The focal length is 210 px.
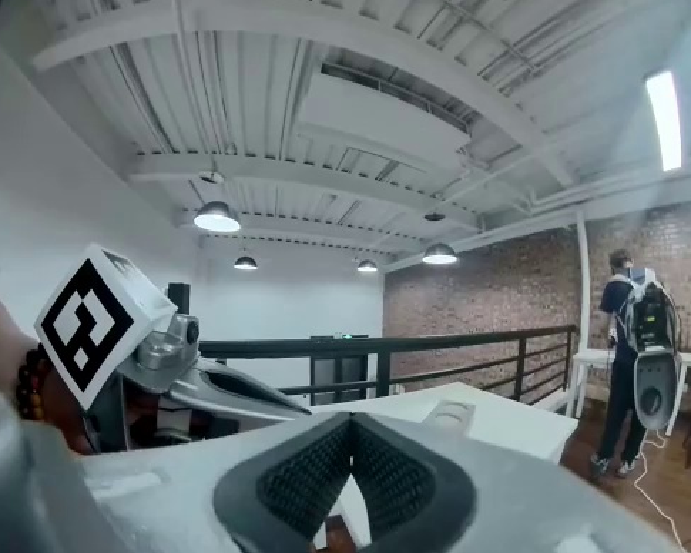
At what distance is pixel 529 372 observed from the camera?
4.622ft

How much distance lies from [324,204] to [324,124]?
82.52 inches

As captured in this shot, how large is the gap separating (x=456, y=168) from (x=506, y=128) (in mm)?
934

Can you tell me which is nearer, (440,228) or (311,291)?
(440,228)

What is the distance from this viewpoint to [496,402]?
25.66 inches

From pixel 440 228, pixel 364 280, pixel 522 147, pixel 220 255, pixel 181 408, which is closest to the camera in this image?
pixel 181 408

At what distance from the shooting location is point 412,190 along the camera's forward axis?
3101mm

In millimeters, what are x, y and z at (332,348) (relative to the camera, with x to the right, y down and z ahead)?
(-59, 316, 916)

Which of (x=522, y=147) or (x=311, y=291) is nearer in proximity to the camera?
(x=522, y=147)

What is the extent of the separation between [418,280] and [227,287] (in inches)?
193.62

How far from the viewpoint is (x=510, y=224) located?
115.50 inches

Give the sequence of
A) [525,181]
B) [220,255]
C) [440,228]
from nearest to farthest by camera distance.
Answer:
[525,181] → [440,228] → [220,255]

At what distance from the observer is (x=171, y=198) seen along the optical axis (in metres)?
3.274

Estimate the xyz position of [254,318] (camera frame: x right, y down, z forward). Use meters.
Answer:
(-2.376, 1.050, 5.319)

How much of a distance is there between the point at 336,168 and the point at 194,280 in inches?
178.64

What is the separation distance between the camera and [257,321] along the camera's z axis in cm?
533.4

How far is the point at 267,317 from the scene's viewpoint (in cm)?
541.6

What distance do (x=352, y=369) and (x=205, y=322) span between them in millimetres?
4649

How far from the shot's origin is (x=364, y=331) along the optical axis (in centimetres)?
613.5

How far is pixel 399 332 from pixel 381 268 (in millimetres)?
1964

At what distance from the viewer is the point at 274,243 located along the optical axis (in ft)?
18.579

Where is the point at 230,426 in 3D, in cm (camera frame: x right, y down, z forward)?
(-6.8, 8.4, 9.9)

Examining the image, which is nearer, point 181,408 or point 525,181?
point 181,408
